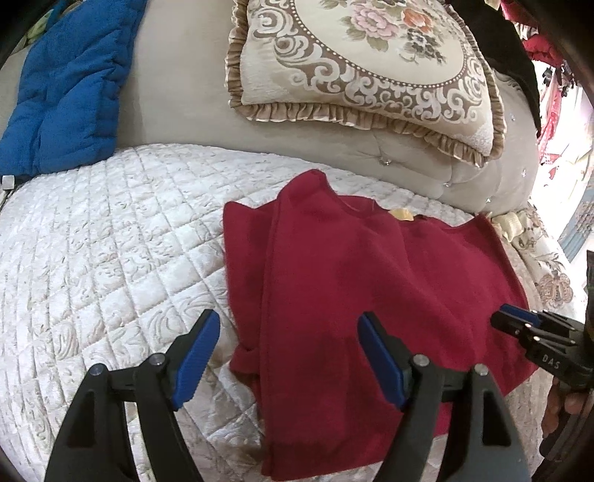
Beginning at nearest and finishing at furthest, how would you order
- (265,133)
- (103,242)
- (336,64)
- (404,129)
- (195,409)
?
(195,409), (103,242), (336,64), (404,129), (265,133)

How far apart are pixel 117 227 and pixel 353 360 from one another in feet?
0.83

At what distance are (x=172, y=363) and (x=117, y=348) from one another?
10.2 cm

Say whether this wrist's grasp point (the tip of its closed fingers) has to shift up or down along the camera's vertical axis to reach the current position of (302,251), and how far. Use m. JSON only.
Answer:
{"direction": "up", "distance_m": 0.036}

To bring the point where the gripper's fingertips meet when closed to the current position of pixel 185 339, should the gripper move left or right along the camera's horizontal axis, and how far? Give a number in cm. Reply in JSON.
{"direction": "left", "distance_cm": 4.1}

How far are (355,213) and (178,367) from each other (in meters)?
0.22

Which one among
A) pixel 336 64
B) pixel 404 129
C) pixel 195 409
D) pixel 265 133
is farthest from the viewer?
pixel 265 133

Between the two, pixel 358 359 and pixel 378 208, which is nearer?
pixel 358 359

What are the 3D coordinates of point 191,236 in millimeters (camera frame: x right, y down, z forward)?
(-92, -15, 205)

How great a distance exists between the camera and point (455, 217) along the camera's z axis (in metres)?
0.35

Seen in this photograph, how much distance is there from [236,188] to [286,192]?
0.11m

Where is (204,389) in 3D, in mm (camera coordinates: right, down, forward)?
(-53, 89, 120)

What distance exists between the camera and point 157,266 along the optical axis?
177mm

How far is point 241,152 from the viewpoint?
0.36 m

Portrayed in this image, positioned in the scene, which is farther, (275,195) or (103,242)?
(275,195)

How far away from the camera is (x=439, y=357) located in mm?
123

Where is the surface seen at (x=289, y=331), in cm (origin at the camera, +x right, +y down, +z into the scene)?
(0.2, 4.6, 12.8)

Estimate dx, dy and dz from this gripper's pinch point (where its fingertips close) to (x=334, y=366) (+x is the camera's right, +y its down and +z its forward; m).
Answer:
(0.029, 0.033, -0.010)

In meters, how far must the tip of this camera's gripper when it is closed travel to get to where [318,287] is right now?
0.03

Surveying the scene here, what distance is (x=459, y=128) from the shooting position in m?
0.22

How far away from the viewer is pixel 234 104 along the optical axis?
0.29 meters

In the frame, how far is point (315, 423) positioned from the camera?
10.0 cm

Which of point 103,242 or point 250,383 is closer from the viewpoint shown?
point 250,383

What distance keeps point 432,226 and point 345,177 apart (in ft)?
0.55

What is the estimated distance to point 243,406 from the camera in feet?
0.39

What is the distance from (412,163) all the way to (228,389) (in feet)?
1.40

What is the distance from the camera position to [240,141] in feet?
1.20
